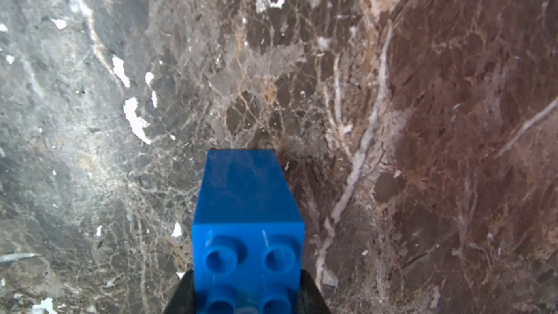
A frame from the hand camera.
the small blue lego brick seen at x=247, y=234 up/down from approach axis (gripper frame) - 3 cm up
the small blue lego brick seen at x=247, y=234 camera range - 7 cm
